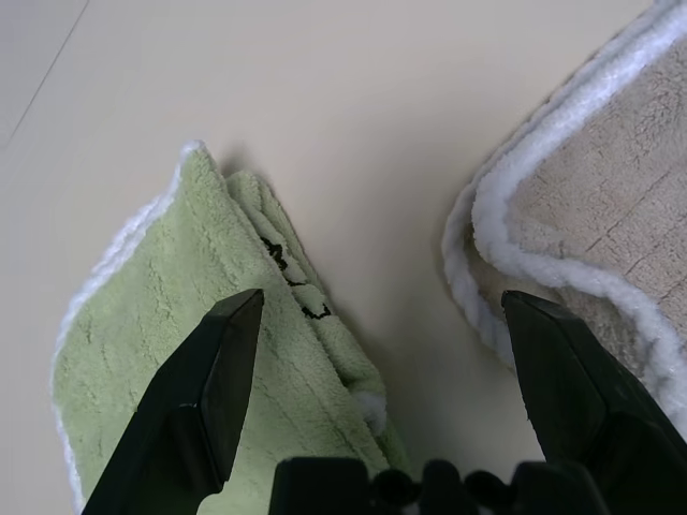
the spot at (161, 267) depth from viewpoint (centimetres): 19
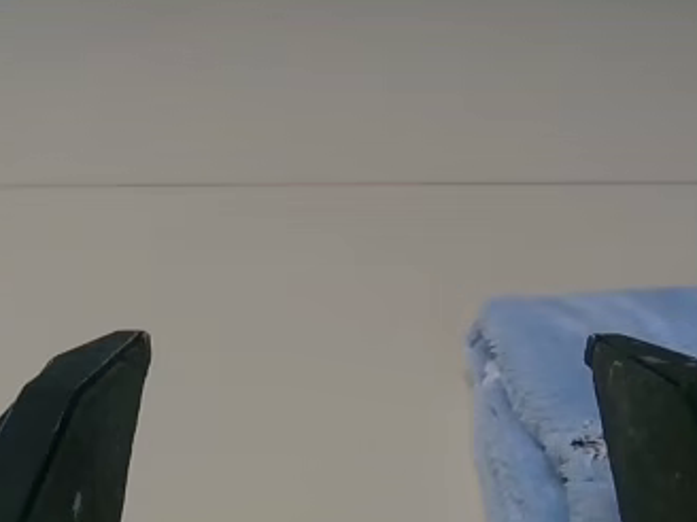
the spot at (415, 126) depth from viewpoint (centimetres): 51
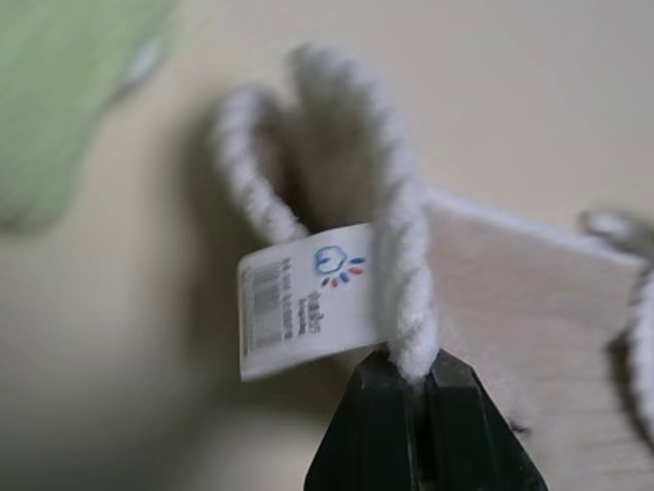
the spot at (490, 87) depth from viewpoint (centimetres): 30
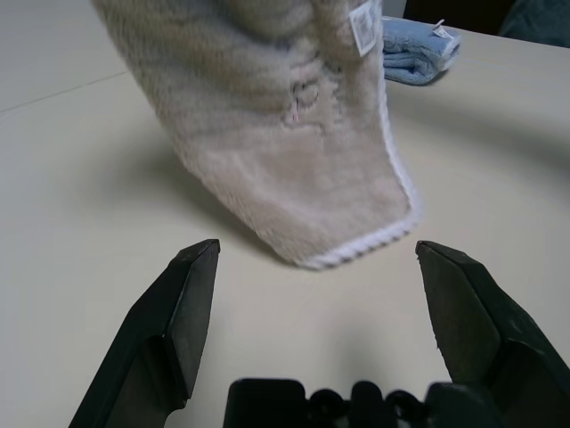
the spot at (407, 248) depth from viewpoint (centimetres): 23
